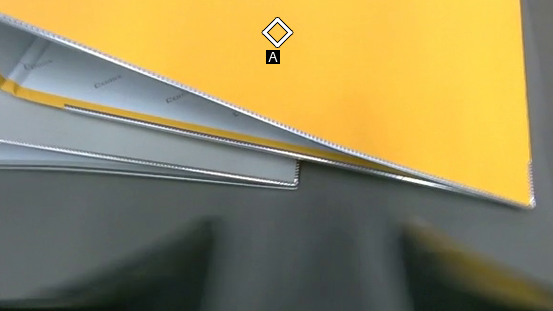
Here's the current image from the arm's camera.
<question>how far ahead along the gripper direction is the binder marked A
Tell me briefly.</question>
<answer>About 8.9 cm, forward only.</answer>
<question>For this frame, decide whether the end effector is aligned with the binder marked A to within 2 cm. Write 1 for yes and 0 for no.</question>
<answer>0</answer>
